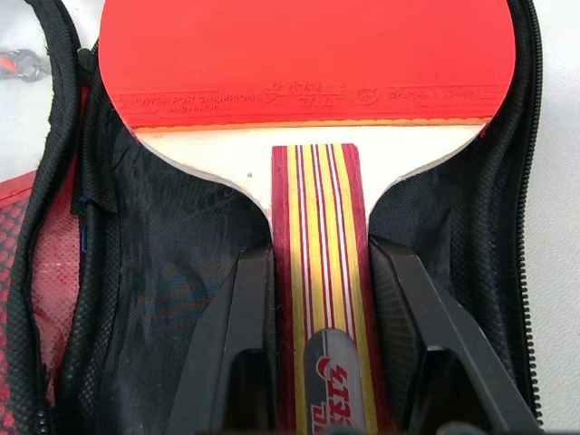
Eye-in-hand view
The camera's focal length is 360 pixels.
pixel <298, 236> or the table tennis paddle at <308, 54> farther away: the table tennis paddle at <308, 54>
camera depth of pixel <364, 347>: 0.076 meters
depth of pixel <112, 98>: 0.112 meters
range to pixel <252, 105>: 0.111 meters
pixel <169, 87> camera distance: 0.113 meters
